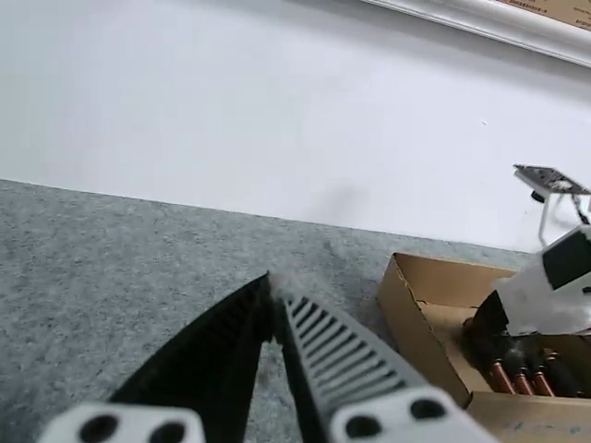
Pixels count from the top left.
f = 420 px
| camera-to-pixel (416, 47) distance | 418 mm |
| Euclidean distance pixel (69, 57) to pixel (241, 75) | 153 mm |
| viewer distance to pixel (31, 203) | 393 mm |
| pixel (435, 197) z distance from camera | 513 mm |
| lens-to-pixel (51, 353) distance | 261 mm |
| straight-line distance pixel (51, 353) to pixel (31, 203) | 191 mm |
